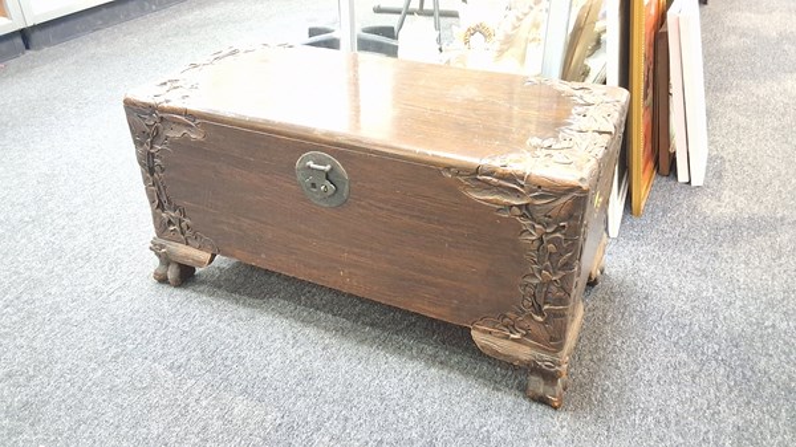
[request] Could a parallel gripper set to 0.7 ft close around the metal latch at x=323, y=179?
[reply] Yes
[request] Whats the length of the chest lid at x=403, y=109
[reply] 3 ft end to end.
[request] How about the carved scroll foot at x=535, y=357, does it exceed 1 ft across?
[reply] No
